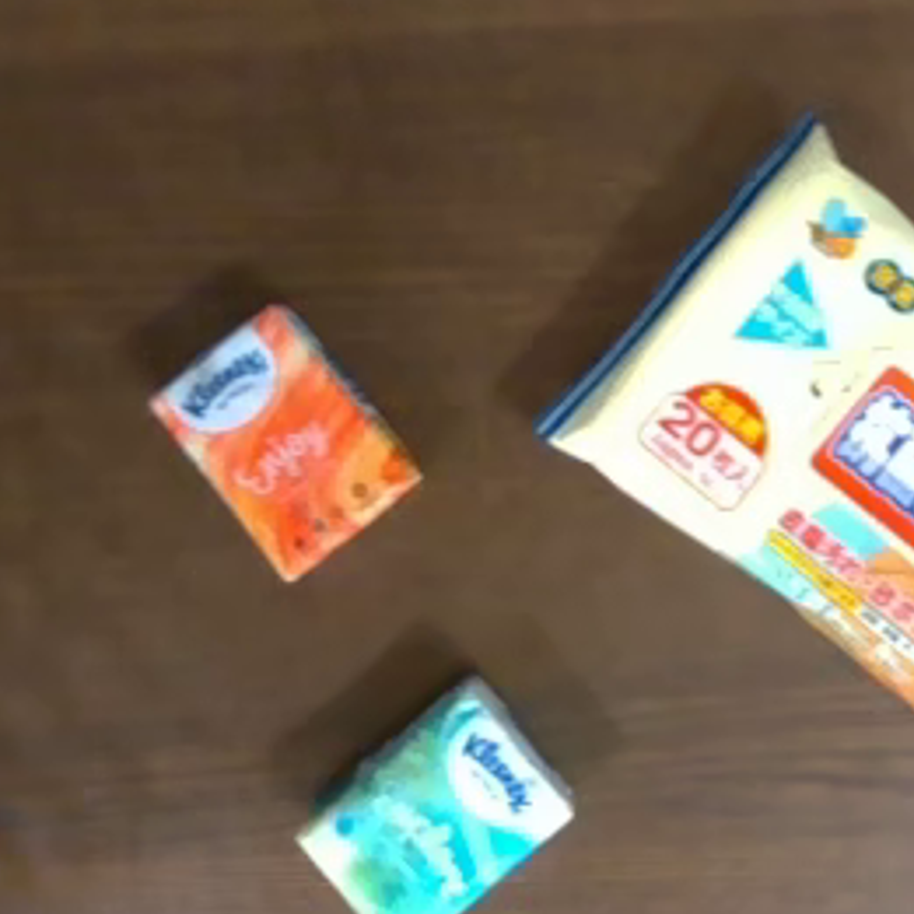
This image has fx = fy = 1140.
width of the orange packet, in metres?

0.074

